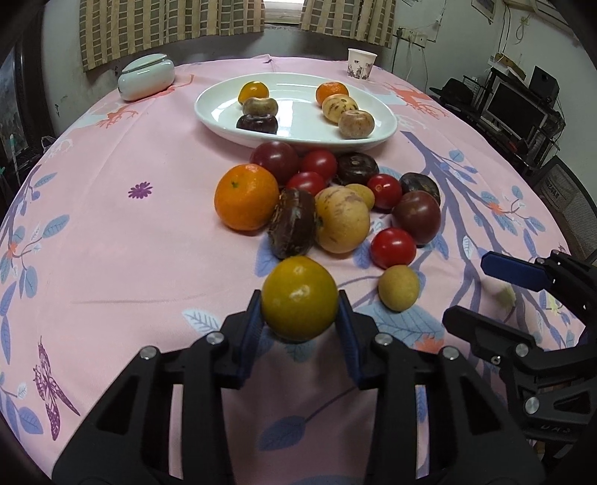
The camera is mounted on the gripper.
Prompt: Which one is farther, camera-wise: point <161, 278> or the lidded white jar @ <146, 77>? Answer in a sentence.
Response: The lidded white jar @ <146, 77> is further away.

Prompt: Has the paper cup @ <361, 63> got more than 27 inches of space between it and the camera? True or false?
Response: false

Prompt: What's the range from the camera to point <166, 278>? Tell me briefly.
Response: Close to 4.9 inches.

Prompt: Is point <201, 202> out past 2.8 inches from the camera? True or false?
Response: true

Prompt: Would the white oval plate @ <299, 84> be more than 7 inches from the camera in this shot? True or false?
Response: true

Prompt: What's the camera's distance to the yellow-green citrus fruit @ <299, 299>? Tell me briefly.
Response: Somewhere near 3.6 inches.

Prompt: Guess how far the small tan fruit @ <398, 288> is from the lens. Tell me briefly.
Response: About 4.6 inches from the camera.

Prompt: What distance separates point <214, 107> from the camera? Answer in a sentence.
Response: That's 9.8 inches.

